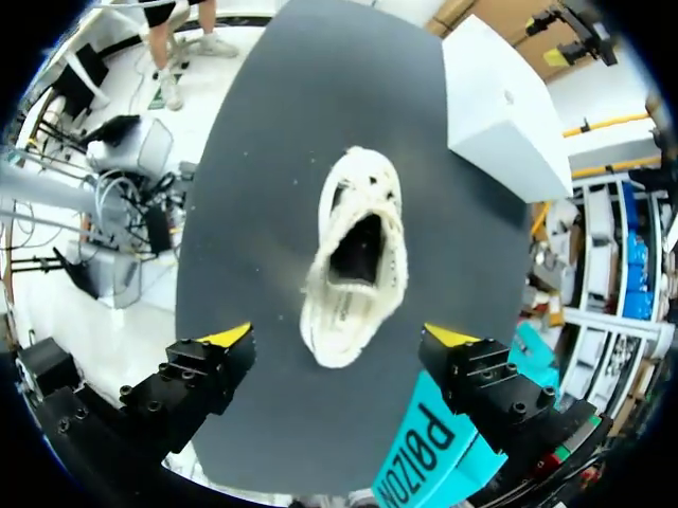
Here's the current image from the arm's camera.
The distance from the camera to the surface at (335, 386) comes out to 0.286 metres.
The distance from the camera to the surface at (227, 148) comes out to 0.247 metres.
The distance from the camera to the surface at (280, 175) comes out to 0.266 metres.
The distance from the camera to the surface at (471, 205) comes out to 0.347 metres.
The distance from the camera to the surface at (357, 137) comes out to 0.291 metres.
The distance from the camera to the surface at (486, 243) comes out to 0.358 metres.
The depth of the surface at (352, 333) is 0.262 metres.
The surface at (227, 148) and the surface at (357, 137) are 0.180 metres apart.
